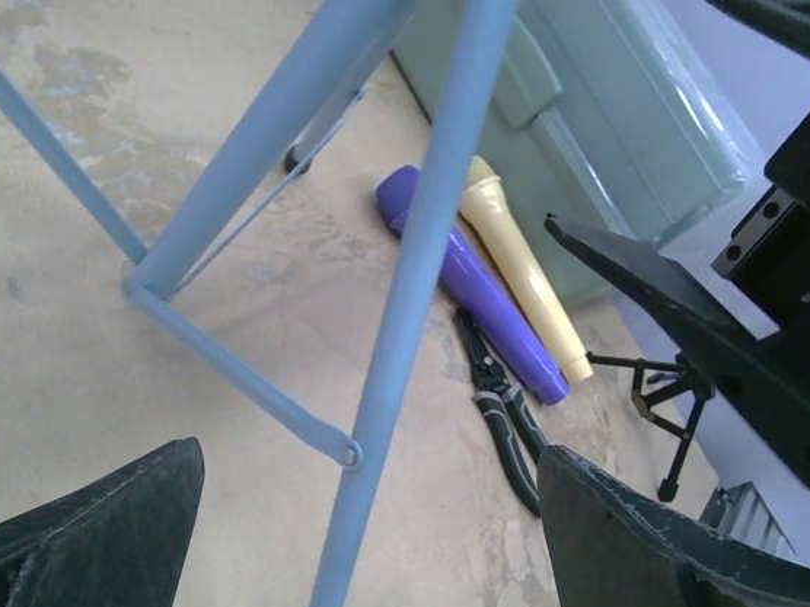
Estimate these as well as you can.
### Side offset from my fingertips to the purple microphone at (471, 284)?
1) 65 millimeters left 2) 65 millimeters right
2)

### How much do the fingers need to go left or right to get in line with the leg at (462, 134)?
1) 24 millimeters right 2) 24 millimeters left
1)

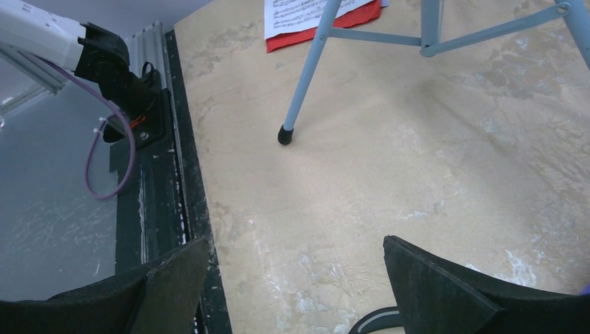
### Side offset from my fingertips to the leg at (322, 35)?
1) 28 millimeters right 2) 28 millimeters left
1)

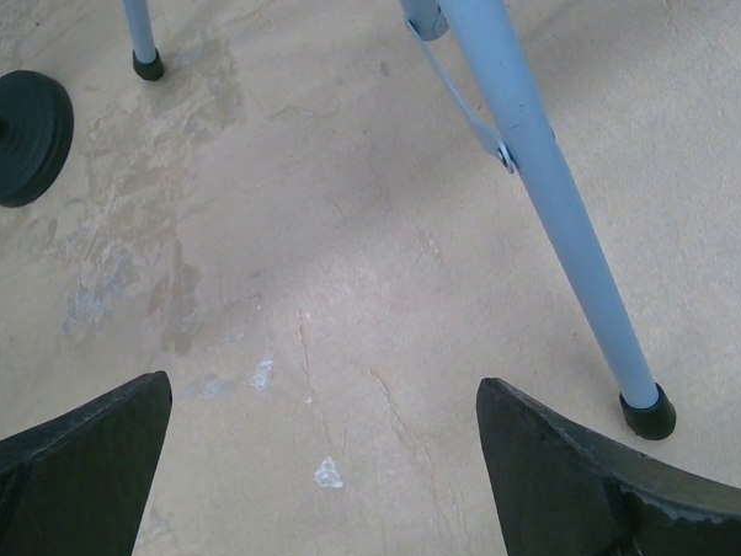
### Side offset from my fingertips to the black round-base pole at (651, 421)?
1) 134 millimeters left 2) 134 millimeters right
2)

